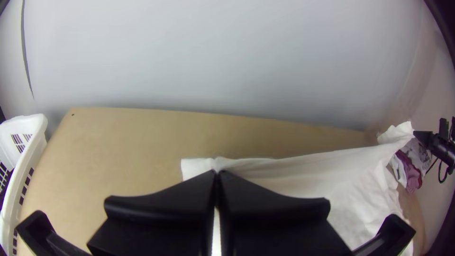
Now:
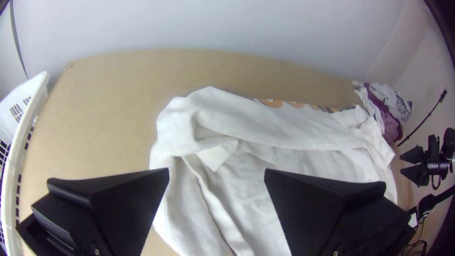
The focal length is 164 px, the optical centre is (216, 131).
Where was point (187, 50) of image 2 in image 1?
[212, 116]
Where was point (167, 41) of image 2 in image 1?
[187, 95]
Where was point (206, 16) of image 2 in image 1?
[234, 70]
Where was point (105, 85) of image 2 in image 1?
[110, 159]
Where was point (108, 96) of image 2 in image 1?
[114, 177]
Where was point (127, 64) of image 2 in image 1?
[138, 131]
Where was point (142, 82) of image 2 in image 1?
[157, 164]
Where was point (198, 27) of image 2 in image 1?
[225, 82]
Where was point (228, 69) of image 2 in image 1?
[261, 147]
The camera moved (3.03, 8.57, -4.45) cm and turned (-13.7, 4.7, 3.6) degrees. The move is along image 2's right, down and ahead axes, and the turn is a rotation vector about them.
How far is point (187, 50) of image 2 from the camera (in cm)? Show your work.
Match in image 1: (212, 116)
Lens distortion: too large to triangulate
Depth ≈ 34.4 cm
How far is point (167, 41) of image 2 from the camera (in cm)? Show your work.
Match in image 1: (187, 95)
Lens distortion: too large to triangulate
Depth ≈ 41.0 cm
